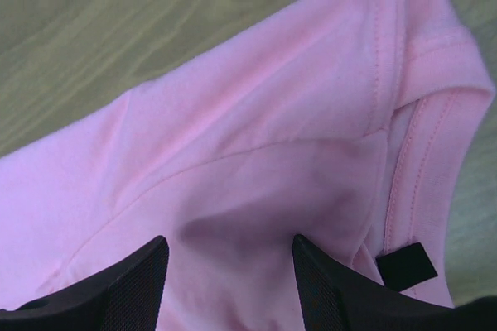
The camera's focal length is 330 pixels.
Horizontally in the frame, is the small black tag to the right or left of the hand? right
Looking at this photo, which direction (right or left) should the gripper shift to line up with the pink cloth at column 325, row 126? right
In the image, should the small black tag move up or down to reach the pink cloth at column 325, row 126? up
